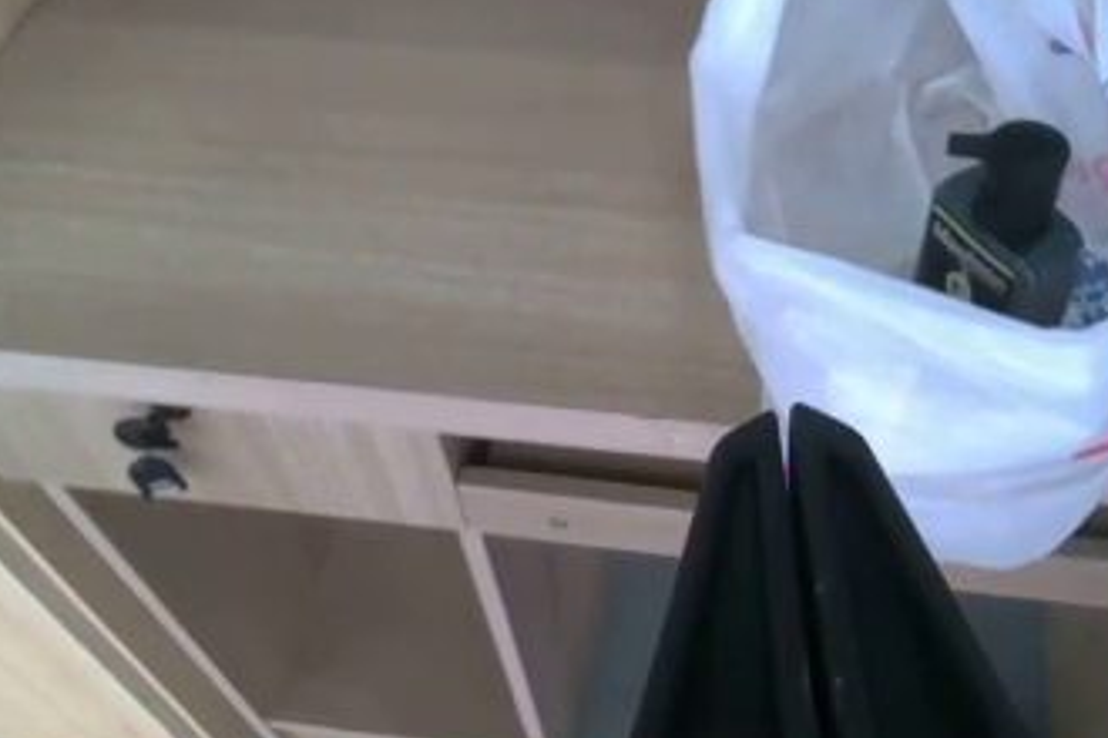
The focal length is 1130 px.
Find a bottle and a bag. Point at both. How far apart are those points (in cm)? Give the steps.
Bottle: at (998, 243), depth ~ 45.6 cm
Bag: at (911, 25), depth ~ 62.6 cm
Offset in the image plane ~ 16.0 cm
Depth offset = 62.6 - 45.6 = 17.0 cm
Total distance = sqrt(offset in the image plane**2 + depth offset**2) = sqrt(16.0**2 + 17.0**2) = 23.3 cm
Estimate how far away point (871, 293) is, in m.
0.443
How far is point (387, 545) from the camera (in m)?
1.175
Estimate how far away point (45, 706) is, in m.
0.969
